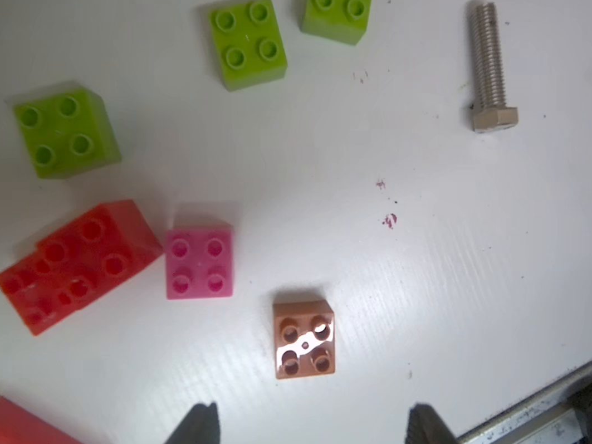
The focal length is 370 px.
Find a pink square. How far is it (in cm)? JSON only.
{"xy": [200, 264], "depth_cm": 18.1}
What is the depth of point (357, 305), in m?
0.21
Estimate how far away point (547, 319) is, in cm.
23.5
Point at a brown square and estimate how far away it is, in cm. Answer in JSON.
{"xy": [302, 340], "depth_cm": 19.2}
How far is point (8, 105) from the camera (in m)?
0.18
